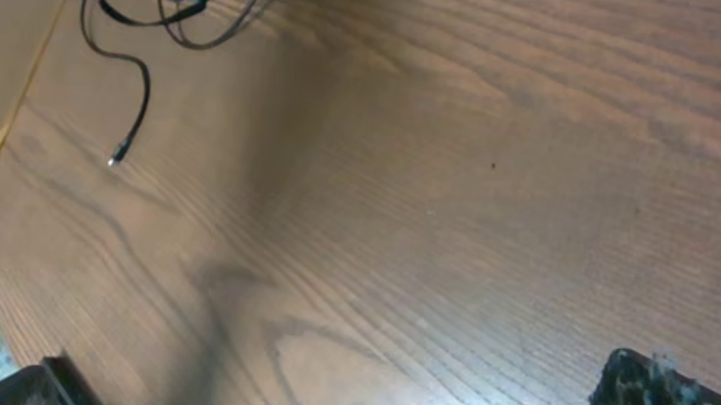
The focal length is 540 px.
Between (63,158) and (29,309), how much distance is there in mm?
185

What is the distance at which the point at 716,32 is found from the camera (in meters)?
0.295

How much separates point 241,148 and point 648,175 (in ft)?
1.005

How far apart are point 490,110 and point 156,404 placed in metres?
0.359

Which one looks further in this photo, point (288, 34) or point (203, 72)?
point (203, 72)

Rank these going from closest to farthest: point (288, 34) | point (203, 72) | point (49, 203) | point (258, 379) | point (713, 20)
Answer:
point (713, 20), point (258, 379), point (288, 34), point (203, 72), point (49, 203)

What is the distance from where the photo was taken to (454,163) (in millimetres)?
354

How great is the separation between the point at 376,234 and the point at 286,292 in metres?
0.086

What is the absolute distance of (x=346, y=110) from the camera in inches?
16.23

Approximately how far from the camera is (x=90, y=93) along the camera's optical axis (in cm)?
63.0

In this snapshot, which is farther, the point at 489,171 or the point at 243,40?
the point at 243,40

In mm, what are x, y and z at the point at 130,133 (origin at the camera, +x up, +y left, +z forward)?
(74, 248, 563)

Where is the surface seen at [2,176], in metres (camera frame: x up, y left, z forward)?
(0.036, 0.502, 0.712)

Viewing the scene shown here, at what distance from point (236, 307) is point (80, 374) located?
0.726 ft

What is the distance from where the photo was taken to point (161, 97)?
54.6 centimetres

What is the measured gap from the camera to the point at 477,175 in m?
0.344

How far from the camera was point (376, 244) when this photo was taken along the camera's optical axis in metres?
0.370

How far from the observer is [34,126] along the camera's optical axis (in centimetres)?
69.2

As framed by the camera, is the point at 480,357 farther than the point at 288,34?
No

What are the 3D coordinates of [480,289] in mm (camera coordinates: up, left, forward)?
(-52, -70, 325)

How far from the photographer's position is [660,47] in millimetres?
307

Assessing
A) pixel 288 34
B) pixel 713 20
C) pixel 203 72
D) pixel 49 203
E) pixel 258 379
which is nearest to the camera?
pixel 713 20

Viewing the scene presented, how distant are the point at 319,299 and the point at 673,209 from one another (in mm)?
221
